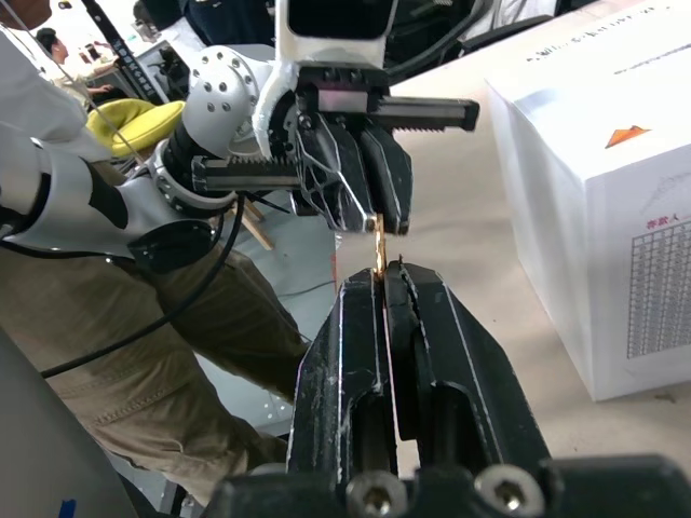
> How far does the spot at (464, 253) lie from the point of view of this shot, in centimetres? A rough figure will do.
33cm, roughly.
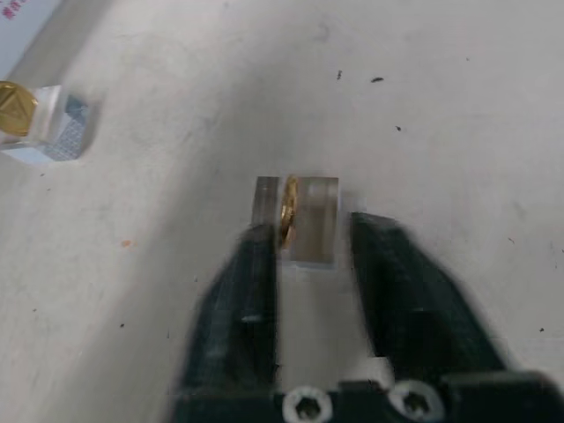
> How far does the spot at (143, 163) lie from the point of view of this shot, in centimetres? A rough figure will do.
14cm, roughly.
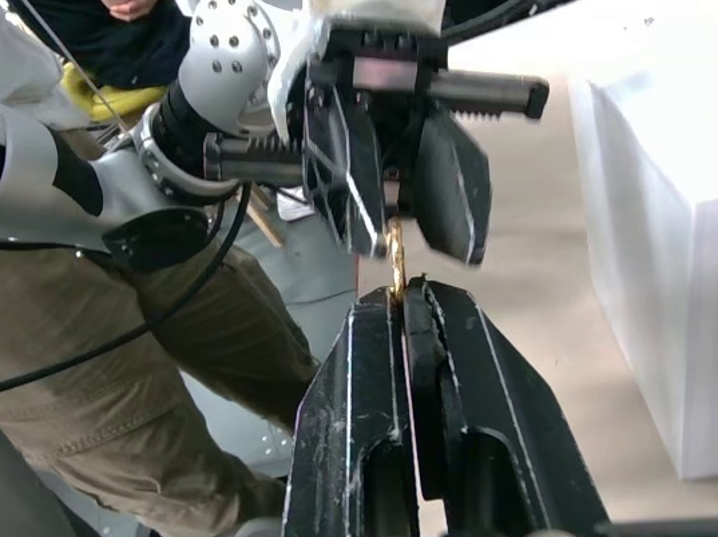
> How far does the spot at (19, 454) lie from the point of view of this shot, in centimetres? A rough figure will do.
21cm, roughly.
